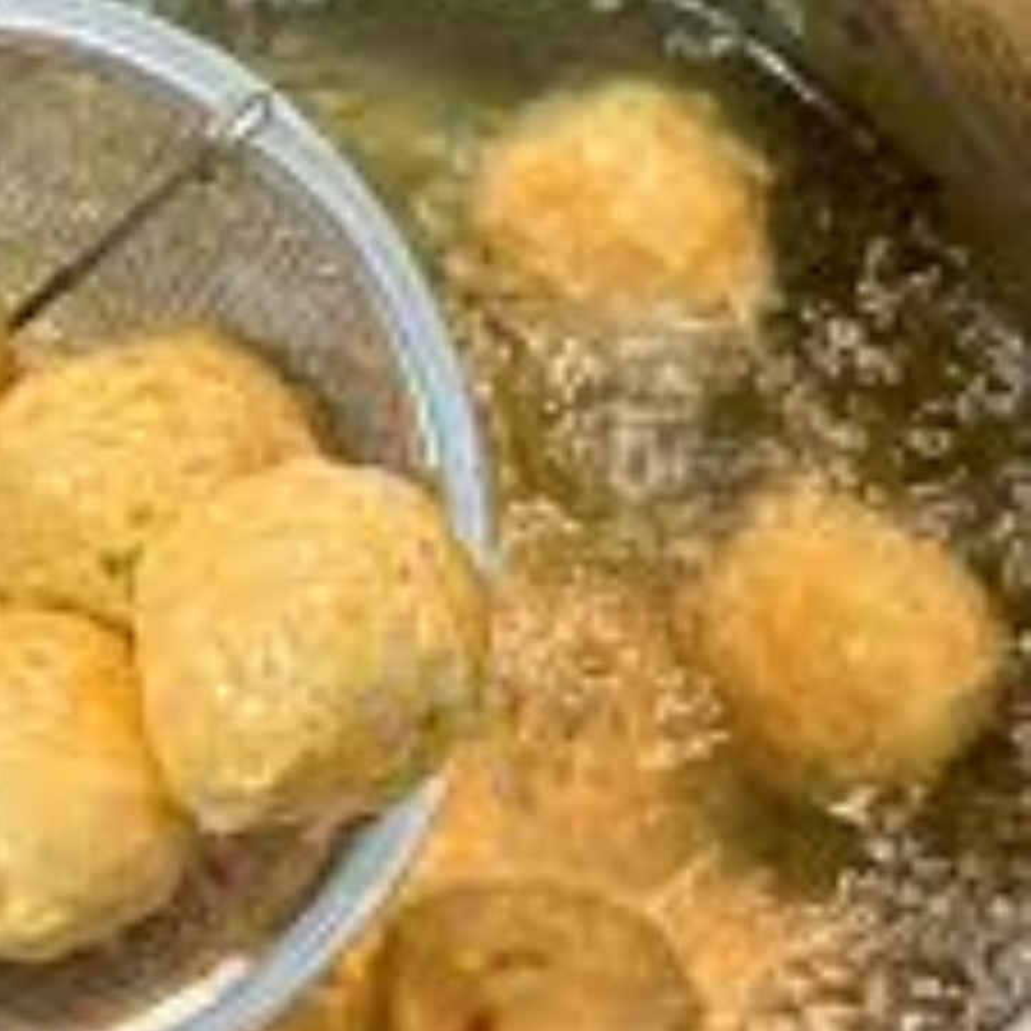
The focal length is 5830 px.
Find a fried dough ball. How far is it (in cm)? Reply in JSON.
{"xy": [306, 645], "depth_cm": 69.0}
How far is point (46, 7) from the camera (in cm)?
77.9
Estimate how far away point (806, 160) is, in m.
0.909
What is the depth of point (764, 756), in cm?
86.5
